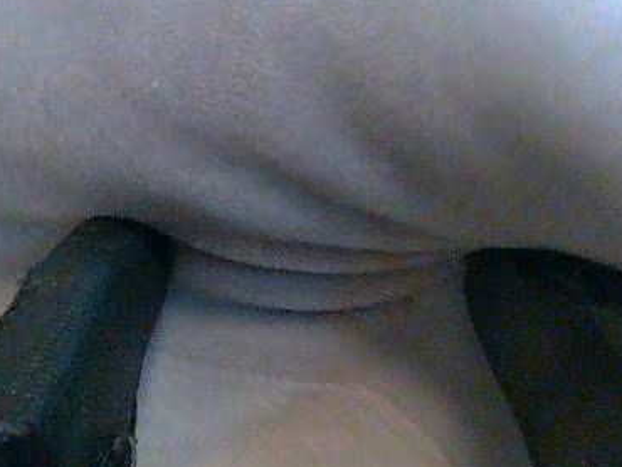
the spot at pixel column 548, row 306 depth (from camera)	7.6cm
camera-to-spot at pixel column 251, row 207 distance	7.8cm
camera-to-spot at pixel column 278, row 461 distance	10.3cm
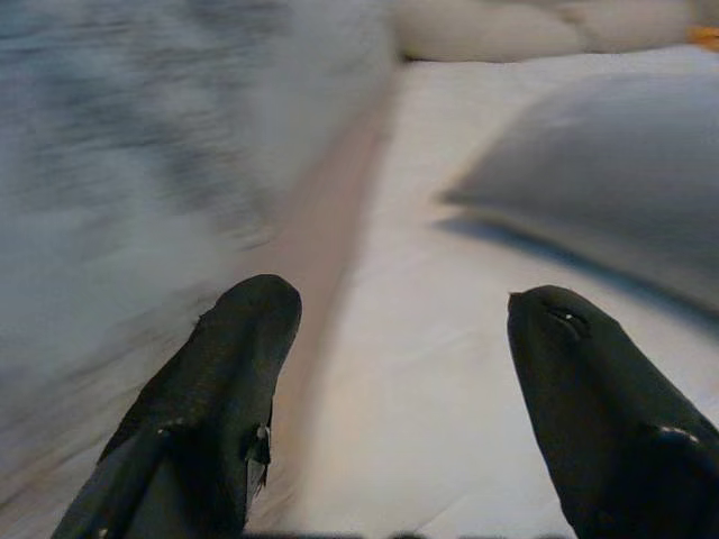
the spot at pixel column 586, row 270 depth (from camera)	40.1cm
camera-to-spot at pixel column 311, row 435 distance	28.5cm
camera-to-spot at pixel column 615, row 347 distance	7.1cm
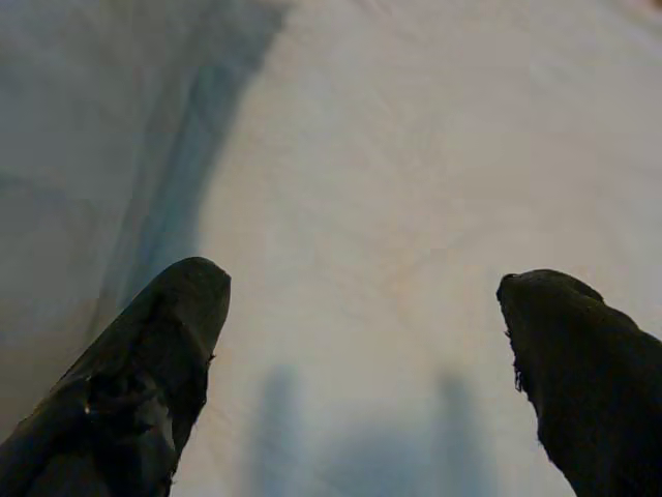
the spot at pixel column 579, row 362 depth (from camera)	7.2cm
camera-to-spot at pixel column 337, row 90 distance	32.6cm
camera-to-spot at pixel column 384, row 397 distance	21.0cm
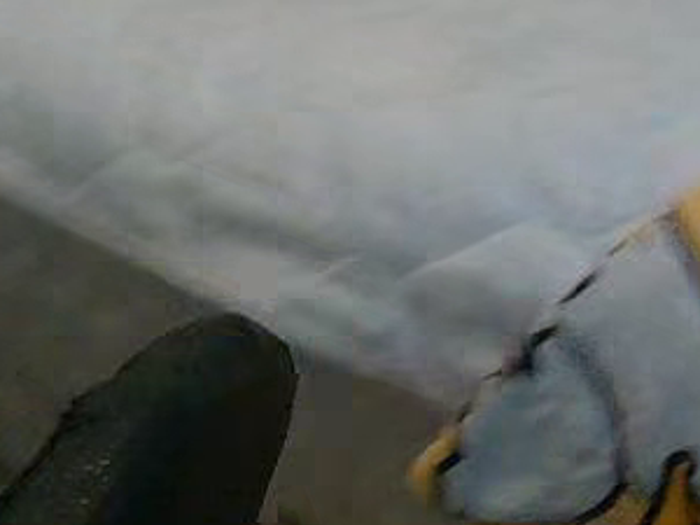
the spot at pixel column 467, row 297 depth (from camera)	47.1cm
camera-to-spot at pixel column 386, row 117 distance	54.9cm
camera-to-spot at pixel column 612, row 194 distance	44.4cm
